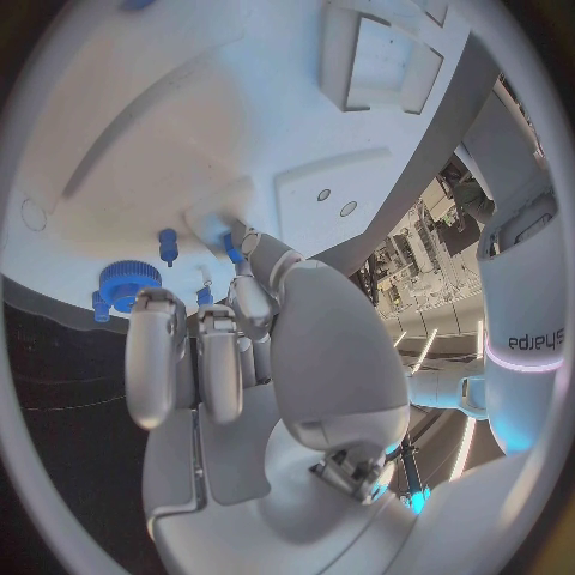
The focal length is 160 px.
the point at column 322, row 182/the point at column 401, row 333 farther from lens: the point at column 401, row 333
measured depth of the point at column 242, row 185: 0.096 m
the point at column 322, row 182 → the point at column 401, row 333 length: 4.360 m
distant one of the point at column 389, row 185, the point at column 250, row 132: the point at column 389, row 185
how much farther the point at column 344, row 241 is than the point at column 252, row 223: 0.131 m
